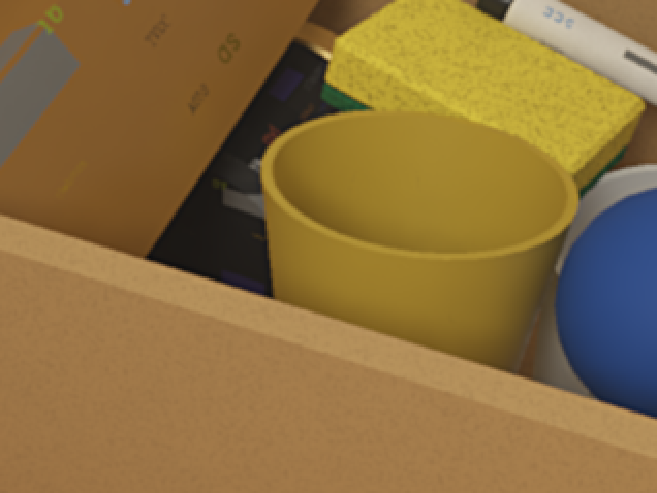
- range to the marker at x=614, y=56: 0.522 m
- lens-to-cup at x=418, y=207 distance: 0.496 m
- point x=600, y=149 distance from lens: 0.489 m
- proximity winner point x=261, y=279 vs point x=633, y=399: point x=633, y=399
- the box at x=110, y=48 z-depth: 0.485 m
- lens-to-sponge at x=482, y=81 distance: 0.500 m
